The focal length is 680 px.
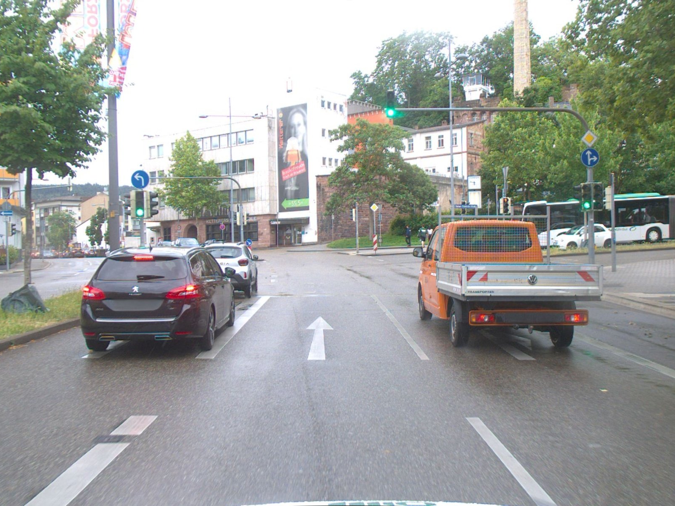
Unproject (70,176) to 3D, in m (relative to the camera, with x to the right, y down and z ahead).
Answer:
(-5.42, -1.48, 13.89)

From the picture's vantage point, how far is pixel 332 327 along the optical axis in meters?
12.4

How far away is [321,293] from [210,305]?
1028 centimetres

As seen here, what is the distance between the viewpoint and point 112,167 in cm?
1911

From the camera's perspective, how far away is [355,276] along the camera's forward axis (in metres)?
28.4

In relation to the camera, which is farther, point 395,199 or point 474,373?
point 395,199

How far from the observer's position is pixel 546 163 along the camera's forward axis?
39214mm

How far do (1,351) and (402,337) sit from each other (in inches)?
238

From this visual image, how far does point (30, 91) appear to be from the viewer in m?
12.2

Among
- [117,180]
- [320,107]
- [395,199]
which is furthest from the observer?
[320,107]

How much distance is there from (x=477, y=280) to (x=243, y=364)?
10.6 ft

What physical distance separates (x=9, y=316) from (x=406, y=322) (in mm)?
7352

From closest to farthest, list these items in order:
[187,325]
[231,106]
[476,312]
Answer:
[187,325] → [476,312] → [231,106]

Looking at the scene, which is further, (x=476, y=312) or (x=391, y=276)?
(x=391, y=276)

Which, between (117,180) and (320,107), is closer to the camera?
(117,180)

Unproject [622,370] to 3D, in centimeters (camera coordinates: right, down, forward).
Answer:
(363, 143, 863)

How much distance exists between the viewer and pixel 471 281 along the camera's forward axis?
9.15 meters

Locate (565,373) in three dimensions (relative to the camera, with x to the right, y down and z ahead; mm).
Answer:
(2916, 1466, 8659)

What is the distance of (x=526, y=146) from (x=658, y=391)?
3950cm

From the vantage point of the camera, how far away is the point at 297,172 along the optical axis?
79203 mm

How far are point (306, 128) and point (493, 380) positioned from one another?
71658mm

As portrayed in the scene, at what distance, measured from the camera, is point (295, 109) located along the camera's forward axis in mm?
79328

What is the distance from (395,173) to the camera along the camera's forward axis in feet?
215
